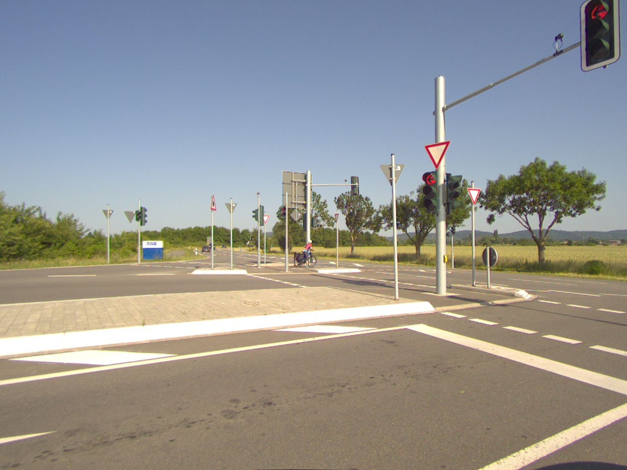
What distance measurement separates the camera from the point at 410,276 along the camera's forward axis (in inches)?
646

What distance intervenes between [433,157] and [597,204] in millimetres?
29796

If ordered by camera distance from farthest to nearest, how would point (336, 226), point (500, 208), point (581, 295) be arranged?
point (500, 208) → point (336, 226) → point (581, 295)

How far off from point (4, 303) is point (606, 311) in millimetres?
12054

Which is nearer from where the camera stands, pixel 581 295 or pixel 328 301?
pixel 328 301

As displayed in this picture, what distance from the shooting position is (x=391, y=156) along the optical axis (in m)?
9.05

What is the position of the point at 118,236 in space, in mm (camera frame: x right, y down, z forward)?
(-25742, 227, 49939)

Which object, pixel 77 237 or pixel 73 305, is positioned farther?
pixel 77 237

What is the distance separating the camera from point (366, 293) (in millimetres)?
9339

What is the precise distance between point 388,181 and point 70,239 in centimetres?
3576

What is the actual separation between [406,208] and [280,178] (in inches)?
1074

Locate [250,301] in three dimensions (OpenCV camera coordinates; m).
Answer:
(-1.28, 1.30, 7.81)

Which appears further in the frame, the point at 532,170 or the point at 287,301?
the point at 532,170

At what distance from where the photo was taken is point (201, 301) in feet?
25.0

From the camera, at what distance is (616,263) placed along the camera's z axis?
1170 inches

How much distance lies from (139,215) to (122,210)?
1068 mm

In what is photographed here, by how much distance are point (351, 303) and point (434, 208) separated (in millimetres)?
4817

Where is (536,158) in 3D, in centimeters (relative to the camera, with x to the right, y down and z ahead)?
(1851, -614, 3294)

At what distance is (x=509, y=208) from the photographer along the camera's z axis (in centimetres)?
3939

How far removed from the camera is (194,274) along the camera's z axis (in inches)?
579

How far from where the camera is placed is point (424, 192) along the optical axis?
11.1 meters

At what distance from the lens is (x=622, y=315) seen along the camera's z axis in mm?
8150

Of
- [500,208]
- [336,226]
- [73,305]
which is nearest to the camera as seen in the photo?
[73,305]
